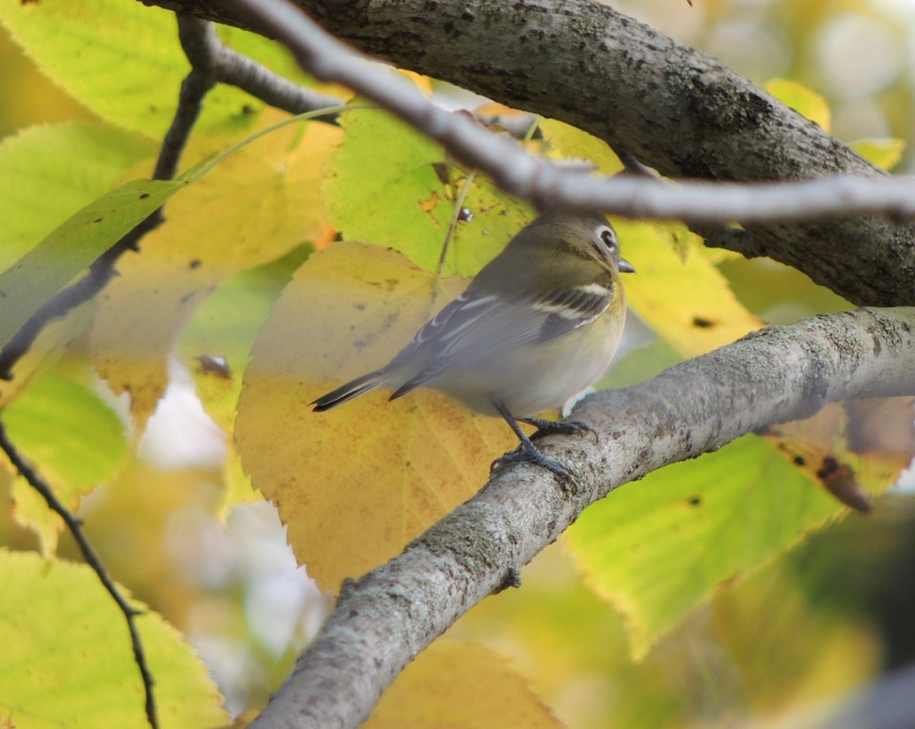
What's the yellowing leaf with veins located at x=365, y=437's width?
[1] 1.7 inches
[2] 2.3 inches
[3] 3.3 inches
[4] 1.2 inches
[3] 3.3 inches
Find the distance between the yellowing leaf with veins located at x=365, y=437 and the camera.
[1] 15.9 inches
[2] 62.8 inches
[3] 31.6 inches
[1] 15.9 inches
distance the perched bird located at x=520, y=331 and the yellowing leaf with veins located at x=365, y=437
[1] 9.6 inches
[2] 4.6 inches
[2] 4.6 inches
